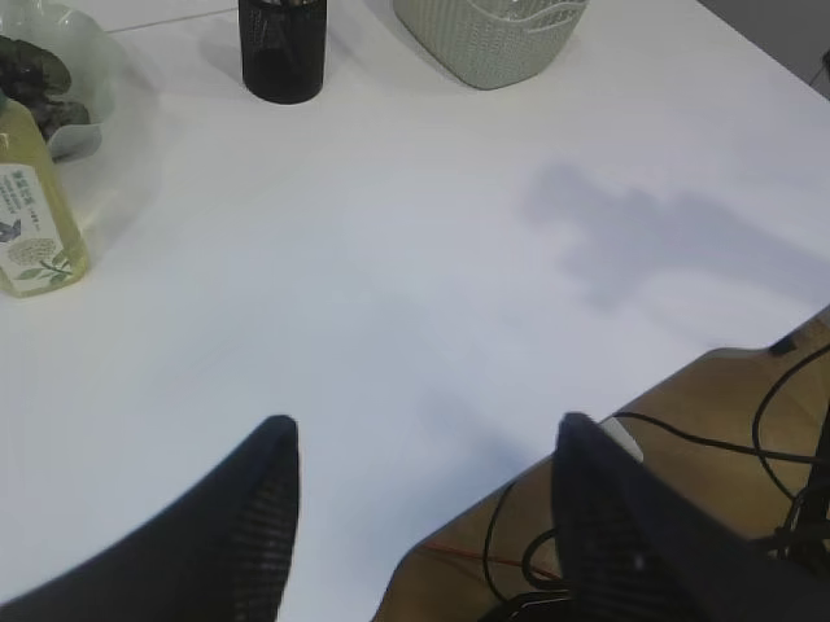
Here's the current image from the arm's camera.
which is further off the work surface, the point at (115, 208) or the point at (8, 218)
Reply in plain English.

The point at (8, 218) is higher.

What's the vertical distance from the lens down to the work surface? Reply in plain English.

The camera is at 420 mm.

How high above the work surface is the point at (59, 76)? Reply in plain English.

Its height is 42 mm.

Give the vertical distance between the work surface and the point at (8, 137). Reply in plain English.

Its height is 135 mm.

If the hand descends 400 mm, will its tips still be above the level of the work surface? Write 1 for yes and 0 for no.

0

